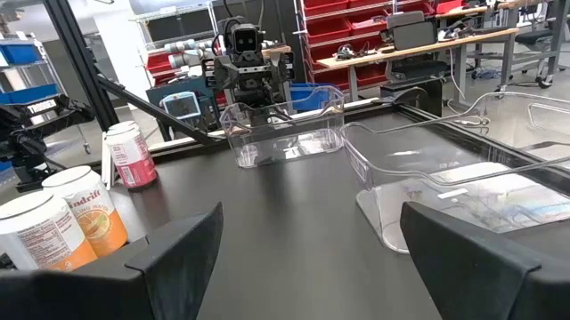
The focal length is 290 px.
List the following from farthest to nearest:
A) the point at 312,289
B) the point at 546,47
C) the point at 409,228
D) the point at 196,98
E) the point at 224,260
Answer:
the point at 546,47, the point at 196,98, the point at 224,260, the point at 312,289, the point at 409,228

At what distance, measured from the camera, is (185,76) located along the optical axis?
285.2cm

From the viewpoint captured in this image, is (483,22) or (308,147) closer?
(308,147)

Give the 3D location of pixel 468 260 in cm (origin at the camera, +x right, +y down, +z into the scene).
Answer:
(4.7, 2.5, 7.3)

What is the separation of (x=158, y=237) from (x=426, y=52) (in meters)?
2.945

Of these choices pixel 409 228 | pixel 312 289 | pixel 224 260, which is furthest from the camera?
pixel 224 260

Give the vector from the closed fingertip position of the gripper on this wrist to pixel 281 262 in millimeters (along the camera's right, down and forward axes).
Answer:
(-15, 98, 221)

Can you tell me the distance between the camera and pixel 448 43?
8.414ft

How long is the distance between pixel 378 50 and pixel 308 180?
276.2 centimetres

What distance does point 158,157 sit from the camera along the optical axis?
0.751 meters

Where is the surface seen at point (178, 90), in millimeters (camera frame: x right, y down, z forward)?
(-992, -659, 2670)

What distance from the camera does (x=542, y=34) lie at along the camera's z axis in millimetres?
3247

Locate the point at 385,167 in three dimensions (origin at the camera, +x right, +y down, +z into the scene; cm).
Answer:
(16.8, 1.1, 49.0)

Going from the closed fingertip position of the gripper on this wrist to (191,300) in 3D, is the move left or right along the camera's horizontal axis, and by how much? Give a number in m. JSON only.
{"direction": "left", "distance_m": 0.037}

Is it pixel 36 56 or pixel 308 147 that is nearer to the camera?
pixel 308 147

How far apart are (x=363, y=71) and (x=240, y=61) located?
9.542ft

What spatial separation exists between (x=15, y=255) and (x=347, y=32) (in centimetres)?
347.7

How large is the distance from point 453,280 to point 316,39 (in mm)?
3565

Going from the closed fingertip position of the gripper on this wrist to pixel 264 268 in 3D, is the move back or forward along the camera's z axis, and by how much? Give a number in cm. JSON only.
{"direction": "forward", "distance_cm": 21.9}

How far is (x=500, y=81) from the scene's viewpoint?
10.717ft

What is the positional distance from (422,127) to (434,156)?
0.495ft

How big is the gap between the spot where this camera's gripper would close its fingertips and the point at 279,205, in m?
0.339

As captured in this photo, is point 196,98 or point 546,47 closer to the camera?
point 196,98

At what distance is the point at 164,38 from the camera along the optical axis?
3528 mm

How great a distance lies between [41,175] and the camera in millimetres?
743

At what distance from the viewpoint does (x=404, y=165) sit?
0.484 metres

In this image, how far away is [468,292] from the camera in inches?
2.89
